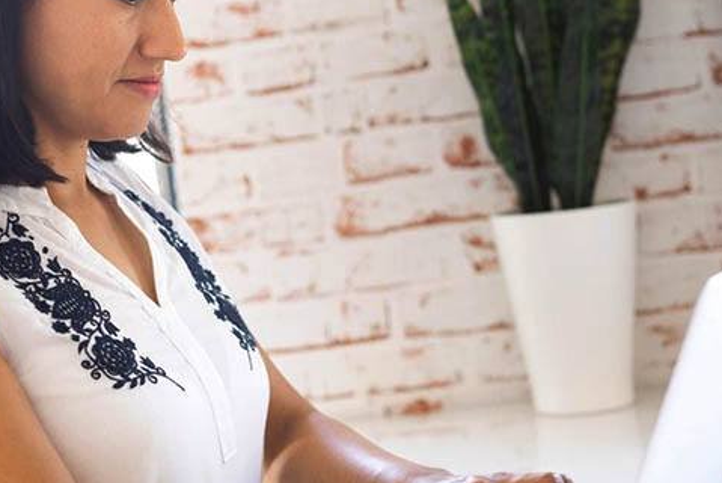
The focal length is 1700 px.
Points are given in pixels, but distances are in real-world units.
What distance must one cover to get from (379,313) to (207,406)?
1.74 m

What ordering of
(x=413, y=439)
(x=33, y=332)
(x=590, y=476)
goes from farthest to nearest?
(x=413, y=439), (x=590, y=476), (x=33, y=332)

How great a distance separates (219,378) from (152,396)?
5.3 inches

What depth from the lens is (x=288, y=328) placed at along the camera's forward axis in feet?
10.8

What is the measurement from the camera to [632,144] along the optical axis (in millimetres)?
3250

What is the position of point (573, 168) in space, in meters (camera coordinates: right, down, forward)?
(0.38, -0.13, 3.10)

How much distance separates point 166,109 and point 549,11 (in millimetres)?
749

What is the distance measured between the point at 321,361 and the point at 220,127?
493mm

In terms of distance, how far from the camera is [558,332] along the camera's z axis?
310 centimetres

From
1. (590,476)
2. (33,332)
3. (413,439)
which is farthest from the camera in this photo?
(413,439)

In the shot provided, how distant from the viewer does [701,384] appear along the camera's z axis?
120cm

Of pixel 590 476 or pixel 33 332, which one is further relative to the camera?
pixel 590 476

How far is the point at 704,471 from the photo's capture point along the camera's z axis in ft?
4.41

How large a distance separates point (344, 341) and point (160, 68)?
171cm

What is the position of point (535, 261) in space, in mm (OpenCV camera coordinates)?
(313, 36, 3060)

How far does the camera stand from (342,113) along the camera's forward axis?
3.25 metres

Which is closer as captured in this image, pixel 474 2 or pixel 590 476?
pixel 590 476

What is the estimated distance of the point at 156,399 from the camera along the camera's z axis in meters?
1.49

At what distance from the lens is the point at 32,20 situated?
155 centimetres

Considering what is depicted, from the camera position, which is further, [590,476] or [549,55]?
[549,55]

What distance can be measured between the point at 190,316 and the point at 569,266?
146cm

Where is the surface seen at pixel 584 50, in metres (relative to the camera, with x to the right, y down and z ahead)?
(0.40, -0.34, 3.06)

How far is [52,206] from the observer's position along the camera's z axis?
160 centimetres
